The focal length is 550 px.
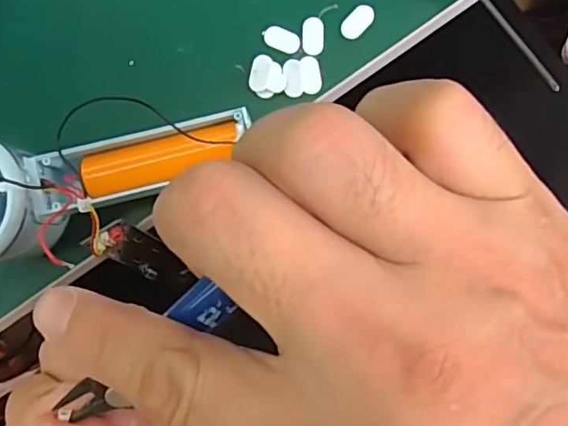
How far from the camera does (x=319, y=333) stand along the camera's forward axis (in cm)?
10.5

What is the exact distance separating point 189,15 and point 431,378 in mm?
230

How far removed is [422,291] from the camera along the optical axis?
103mm

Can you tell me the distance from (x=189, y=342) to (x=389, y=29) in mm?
191

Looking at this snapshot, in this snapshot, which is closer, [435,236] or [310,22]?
[435,236]

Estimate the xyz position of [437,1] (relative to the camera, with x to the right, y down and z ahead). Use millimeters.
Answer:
(73, -100, 256)

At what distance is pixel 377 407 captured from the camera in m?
0.103

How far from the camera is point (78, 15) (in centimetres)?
28.6

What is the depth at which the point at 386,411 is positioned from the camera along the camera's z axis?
0.103 m

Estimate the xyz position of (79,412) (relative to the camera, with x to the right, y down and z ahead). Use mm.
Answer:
(-58, 57, 162)

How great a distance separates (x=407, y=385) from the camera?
0.339 feet

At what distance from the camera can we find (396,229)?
4.05 inches

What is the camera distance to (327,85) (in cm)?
26.7

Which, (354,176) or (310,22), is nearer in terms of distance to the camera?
(354,176)

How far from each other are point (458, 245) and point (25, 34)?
0.270 metres

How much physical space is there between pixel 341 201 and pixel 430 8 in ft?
0.630

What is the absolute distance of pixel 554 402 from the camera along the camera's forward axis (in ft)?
0.365

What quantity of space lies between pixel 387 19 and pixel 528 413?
202 millimetres

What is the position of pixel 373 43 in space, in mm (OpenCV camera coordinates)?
(44, -82, 264)

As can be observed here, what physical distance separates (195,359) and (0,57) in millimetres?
243
